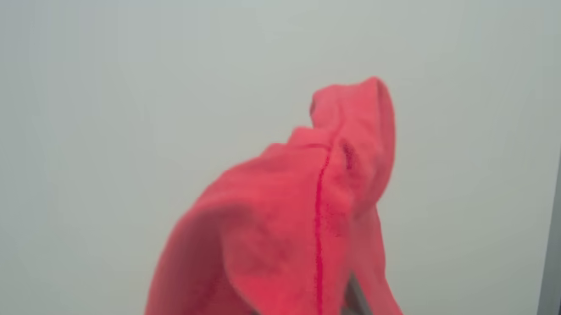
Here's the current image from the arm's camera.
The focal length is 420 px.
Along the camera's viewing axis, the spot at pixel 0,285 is 70.1 centimetres out.
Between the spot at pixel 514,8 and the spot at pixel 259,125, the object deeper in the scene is the spot at pixel 259,125.
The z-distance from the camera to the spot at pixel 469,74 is 45.1 centimetres.
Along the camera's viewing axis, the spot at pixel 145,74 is 53.7 centimetres out.
